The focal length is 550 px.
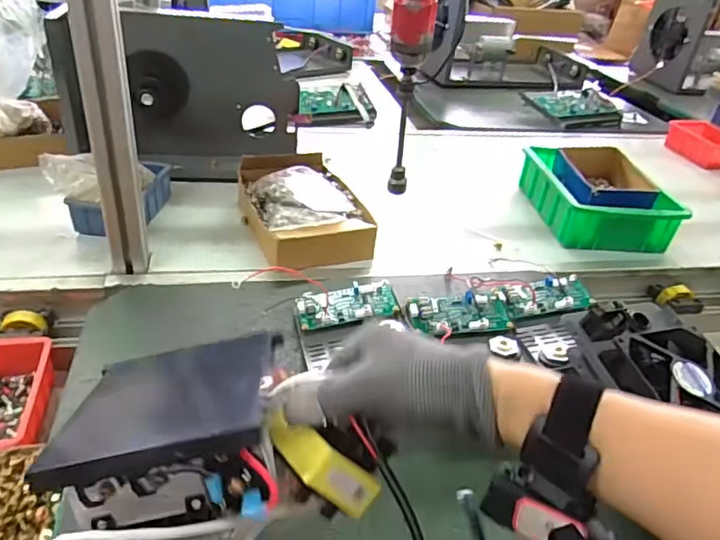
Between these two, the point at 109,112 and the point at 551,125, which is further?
the point at 551,125

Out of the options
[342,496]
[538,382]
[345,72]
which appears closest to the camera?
[538,382]

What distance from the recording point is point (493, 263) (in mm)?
752

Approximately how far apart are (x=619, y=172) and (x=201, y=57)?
0.686 metres

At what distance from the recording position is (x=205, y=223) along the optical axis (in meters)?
0.765

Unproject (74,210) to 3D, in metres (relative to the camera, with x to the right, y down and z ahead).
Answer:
(-0.365, -0.075, 0.686)

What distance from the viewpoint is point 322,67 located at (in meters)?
1.513

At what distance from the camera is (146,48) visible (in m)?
0.817

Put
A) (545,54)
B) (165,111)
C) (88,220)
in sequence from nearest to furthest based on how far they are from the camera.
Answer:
(88,220)
(165,111)
(545,54)

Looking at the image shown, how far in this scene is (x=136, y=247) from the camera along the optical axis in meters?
0.642

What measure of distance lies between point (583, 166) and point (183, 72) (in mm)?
682

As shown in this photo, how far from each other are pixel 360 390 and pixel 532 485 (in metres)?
0.111

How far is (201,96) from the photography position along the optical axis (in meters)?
0.879

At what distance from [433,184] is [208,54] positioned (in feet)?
1.489

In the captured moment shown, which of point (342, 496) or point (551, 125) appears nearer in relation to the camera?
point (342, 496)

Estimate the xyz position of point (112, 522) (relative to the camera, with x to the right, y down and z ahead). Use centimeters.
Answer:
(-15.0, 15.2, 32.6)

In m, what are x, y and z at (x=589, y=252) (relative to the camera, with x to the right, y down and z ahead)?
(0.332, -0.025, 0.817)

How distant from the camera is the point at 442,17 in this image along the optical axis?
1.348 m

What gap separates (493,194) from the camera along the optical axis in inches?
38.92

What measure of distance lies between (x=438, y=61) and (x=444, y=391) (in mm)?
1248

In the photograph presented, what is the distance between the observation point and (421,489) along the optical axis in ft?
1.341

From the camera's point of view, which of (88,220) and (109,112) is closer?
(109,112)

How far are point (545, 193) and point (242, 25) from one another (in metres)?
0.535
